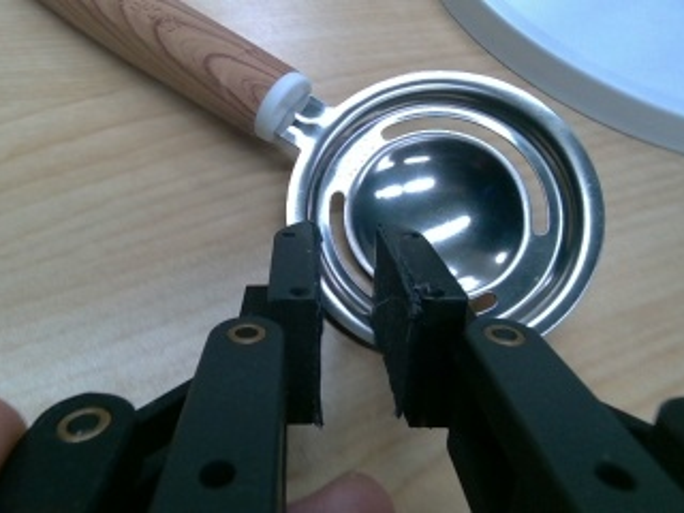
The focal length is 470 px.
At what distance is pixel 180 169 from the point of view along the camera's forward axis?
122mm

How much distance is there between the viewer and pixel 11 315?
0.10 meters

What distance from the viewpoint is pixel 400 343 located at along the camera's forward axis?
0.08 metres

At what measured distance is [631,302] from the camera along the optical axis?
0.13 metres

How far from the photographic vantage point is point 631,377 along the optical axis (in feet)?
0.39

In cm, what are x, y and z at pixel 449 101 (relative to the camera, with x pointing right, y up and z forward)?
(2.7, 3.9, 12.1)

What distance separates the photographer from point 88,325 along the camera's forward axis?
98 millimetres

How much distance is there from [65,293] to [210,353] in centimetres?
6.1

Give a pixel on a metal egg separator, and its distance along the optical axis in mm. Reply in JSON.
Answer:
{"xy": [449, 204], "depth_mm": 119}

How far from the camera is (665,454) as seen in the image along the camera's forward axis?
0.06 metres

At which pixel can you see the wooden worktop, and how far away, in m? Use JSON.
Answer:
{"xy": [5, 212], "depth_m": 0.107}

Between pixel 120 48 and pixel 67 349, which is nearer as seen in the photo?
pixel 67 349

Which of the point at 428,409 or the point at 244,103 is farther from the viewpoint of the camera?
the point at 244,103

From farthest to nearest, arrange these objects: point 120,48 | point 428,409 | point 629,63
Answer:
1. point 629,63
2. point 120,48
3. point 428,409

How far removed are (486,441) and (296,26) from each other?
0.15 metres

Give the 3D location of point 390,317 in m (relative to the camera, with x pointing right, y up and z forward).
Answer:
(0.009, -0.011, 0.086)

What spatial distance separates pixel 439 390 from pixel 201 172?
84mm

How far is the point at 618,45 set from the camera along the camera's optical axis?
0.549ft
